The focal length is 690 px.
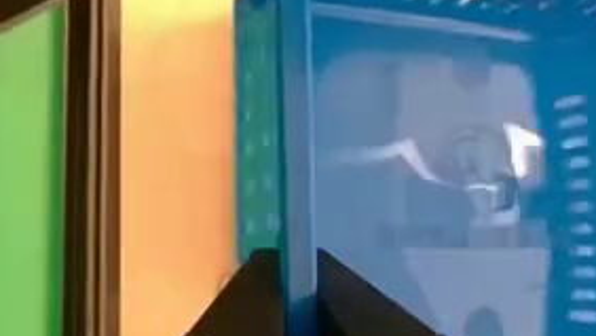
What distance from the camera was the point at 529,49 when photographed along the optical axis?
200 millimetres

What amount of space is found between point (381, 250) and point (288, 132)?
0.09 metres

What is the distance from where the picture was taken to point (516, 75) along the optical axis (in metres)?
0.20

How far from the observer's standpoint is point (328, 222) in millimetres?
166

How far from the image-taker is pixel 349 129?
172mm

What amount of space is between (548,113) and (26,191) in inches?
12.18

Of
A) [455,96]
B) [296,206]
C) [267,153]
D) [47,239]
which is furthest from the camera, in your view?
[47,239]

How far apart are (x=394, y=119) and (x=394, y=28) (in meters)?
0.02

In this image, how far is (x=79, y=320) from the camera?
1.382 ft

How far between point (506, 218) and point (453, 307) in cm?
2.9

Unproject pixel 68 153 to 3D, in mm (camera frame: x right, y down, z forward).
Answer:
(-149, -10, 434)

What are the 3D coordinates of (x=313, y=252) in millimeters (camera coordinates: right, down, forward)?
(2, 11, 89)

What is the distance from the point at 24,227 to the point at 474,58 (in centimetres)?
30.2

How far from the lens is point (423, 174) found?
7.13 inches

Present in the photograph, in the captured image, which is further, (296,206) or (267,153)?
(267,153)

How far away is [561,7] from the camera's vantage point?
7.50 inches

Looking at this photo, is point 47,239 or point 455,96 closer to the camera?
point 455,96

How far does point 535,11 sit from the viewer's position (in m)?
0.19

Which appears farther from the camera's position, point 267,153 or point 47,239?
point 47,239

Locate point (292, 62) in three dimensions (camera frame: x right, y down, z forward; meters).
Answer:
(-0.001, -0.015, 0.095)

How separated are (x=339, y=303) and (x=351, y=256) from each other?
0.08 m

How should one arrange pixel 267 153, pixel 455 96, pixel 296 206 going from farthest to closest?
pixel 455 96
pixel 267 153
pixel 296 206

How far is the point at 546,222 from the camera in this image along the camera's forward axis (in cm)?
19.7
